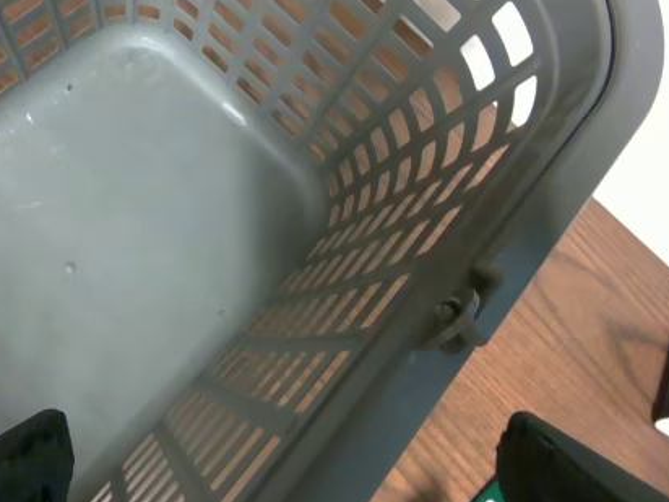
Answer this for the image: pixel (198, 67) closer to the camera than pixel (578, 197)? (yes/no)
No.
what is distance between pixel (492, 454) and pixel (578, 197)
13.7 in.
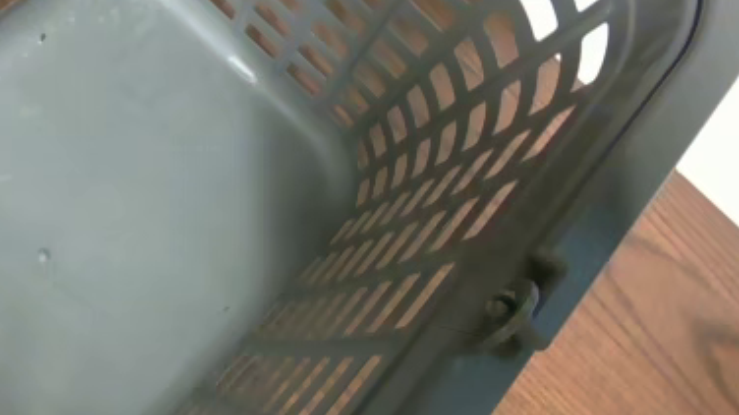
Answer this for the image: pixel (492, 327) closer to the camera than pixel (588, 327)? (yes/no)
Yes.
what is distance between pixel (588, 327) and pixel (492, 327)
15.0 in.
